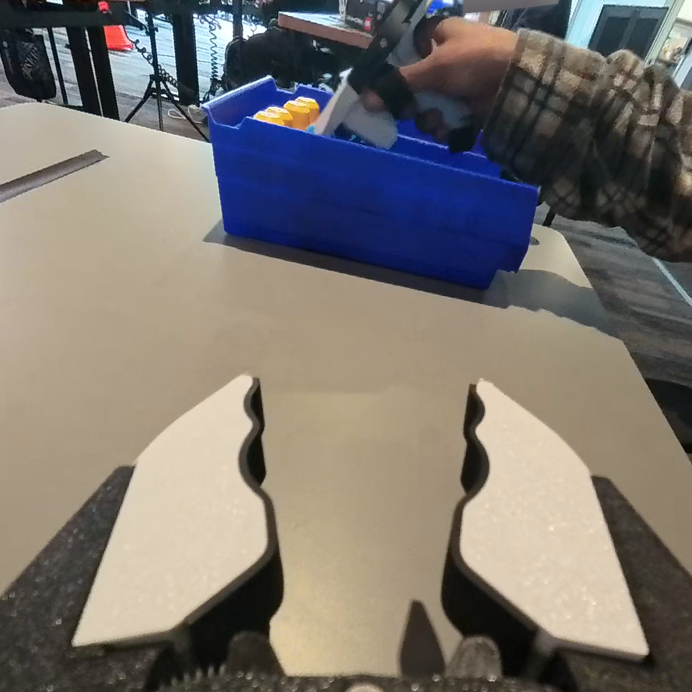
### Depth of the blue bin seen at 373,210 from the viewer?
40.9 cm

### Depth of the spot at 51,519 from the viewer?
18.7 cm

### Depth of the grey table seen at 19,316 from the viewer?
29.8 cm

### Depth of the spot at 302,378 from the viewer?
29.1 cm

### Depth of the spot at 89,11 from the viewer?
240.0 cm

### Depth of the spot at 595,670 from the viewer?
5.0 cm

